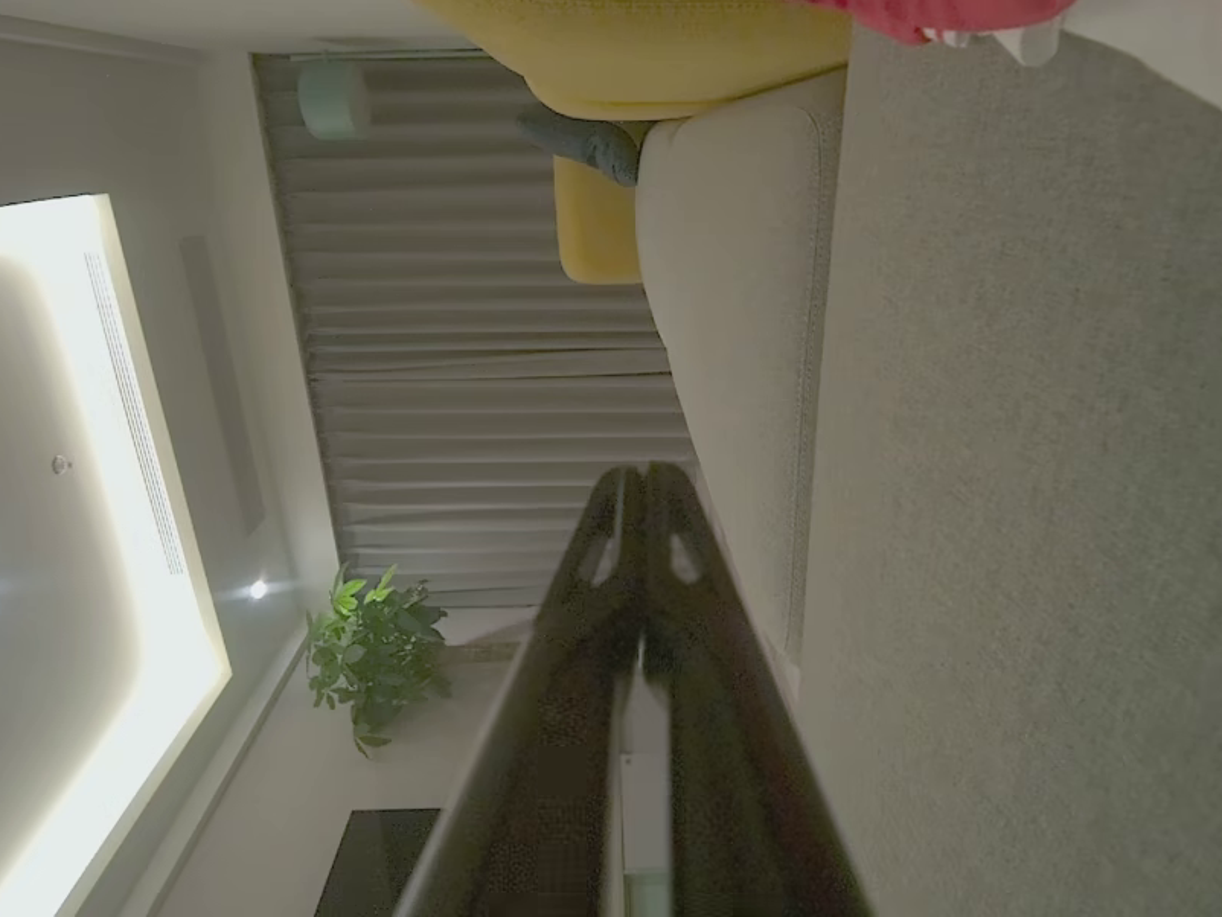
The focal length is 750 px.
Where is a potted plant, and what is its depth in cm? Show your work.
Position in the image: (378, 651)
Endpoints: (314, 699), (429, 604)
Apparent size = sqrt((429 - 314)^2 + (699 - 604)^2) = 149 px
Real size: about 68.0 cm
Depth = focal length * real size / apparent size = 750 * 68.0 / 149 = 342.3 cm
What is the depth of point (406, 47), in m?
3.280
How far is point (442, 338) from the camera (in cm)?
386.4
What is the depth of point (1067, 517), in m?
0.187
